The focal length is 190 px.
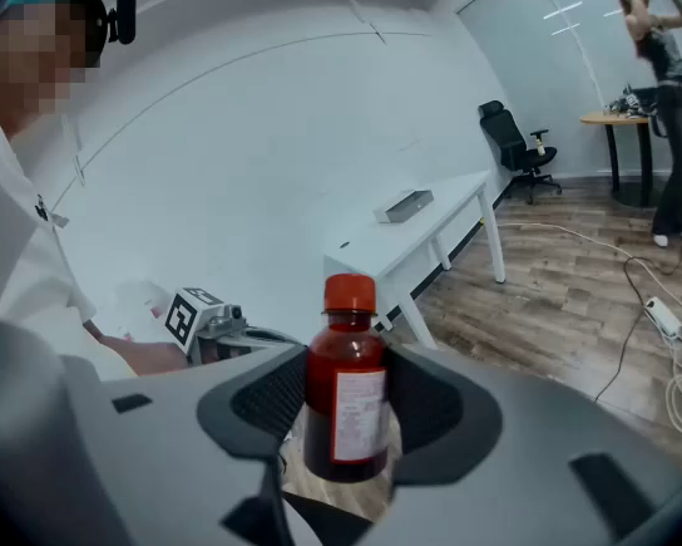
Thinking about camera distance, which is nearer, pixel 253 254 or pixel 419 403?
pixel 419 403

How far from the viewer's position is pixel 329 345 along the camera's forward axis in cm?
10.6

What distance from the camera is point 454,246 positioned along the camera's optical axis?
61.09 inches

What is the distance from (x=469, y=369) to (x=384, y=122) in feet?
4.919

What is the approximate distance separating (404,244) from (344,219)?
1.801 feet

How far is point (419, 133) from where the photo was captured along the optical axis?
118.0 cm

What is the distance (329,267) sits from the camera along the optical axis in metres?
1.147

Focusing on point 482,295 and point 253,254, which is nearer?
point 253,254

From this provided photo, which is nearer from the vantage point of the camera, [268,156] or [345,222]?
[268,156]

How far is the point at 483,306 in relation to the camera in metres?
1.033

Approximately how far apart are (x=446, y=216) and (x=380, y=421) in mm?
766

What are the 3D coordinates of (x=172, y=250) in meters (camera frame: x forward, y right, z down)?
(0.821, -0.905, -0.101)

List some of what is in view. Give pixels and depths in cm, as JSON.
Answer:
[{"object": "bottle", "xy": [347, 387], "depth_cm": 9.4}]

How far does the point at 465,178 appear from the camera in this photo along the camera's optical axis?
0.839m

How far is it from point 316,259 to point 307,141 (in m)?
0.705

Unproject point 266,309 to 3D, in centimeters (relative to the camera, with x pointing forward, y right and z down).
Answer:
(107.3, -43.7, 21.7)

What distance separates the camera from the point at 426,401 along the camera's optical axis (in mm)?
74

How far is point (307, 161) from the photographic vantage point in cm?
97.1
